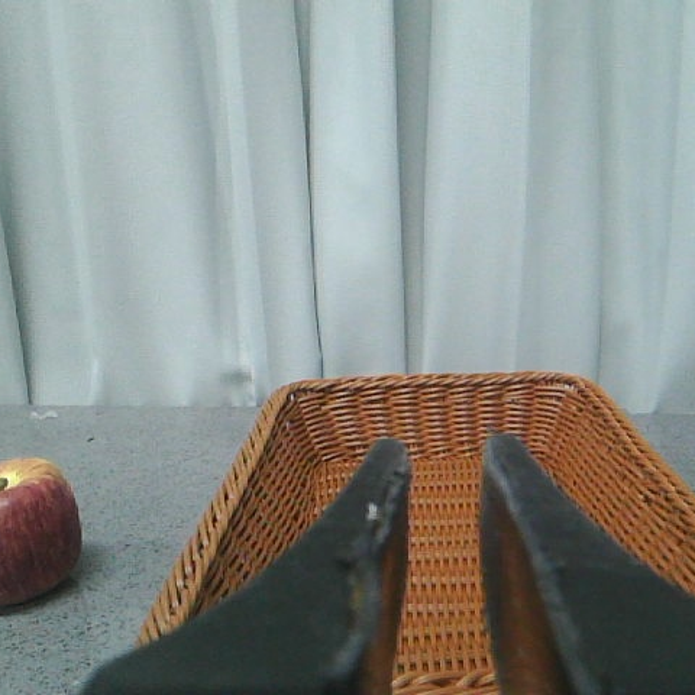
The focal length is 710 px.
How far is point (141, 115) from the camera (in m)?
0.624
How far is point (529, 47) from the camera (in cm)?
59.9
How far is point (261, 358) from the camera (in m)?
0.670
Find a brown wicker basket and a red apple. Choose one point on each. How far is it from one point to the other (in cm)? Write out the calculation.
Brown wicker basket: at (424, 384), depth ≈ 54.5 cm
Red apple: at (20, 529), depth ≈ 36.3 cm
Gap in the image plane ≈ 20.7 cm
Depth gap = 54.5 − 36.3 = 18.2 cm
Total distance = √(gap in the image plane² + depth gap²) = √(20.7² + 18.2²) = 27.6 cm
